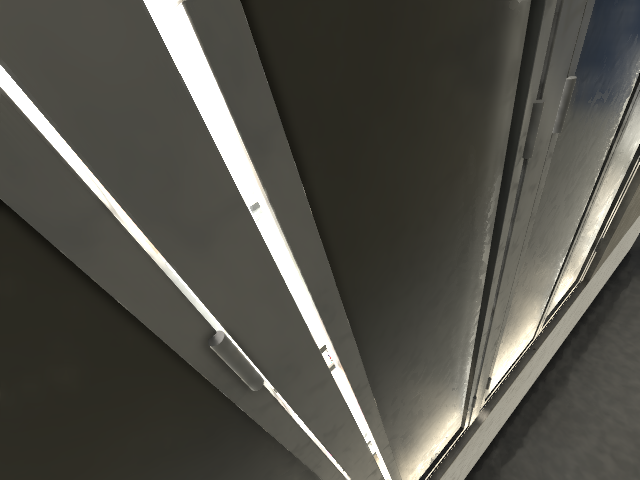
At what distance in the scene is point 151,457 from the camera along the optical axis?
0.184 meters

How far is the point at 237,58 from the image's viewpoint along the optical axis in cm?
11.4

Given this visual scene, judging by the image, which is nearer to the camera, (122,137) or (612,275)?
(122,137)

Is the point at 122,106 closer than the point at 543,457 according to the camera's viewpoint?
Yes

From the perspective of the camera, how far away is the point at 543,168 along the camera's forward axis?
14.80 inches

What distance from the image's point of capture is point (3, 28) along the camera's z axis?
76 millimetres

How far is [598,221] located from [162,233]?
124.4 centimetres

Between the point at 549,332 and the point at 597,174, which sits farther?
the point at 549,332

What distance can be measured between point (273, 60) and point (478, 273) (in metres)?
0.411

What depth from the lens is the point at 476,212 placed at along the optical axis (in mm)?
332

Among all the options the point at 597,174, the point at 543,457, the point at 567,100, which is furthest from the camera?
the point at 543,457

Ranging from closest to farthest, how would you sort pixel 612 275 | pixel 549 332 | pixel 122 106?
1. pixel 122 106
2. pixel 549 332
3. pixel 612 275

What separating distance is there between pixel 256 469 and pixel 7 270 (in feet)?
0.885

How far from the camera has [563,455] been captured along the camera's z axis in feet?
4.372

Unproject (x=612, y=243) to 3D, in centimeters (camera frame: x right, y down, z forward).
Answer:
(116.1, 1.4, 110.6)

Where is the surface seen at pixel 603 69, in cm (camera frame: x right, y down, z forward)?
(38.4, -23.1, 37.7)

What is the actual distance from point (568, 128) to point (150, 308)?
0.530 meters

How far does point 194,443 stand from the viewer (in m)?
0.203

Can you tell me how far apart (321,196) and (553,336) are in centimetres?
147.0

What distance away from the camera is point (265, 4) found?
12.2cm

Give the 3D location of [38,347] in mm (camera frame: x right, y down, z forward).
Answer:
(-123, 47, 122)

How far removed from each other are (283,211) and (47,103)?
0.098 metres

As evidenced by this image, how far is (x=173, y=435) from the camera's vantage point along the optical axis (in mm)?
188
